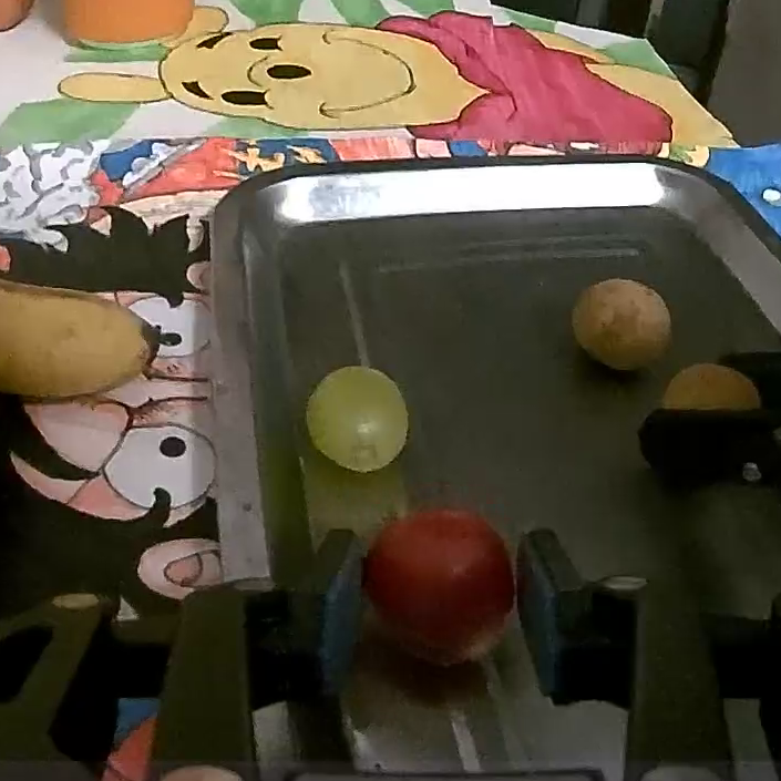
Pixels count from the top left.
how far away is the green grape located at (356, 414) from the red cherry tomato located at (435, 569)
roughly 2.4 inches
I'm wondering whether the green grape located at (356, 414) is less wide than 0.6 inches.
nope
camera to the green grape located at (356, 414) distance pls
roughly 7.8 inches
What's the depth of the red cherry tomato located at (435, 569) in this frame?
roughly 5.8 inches
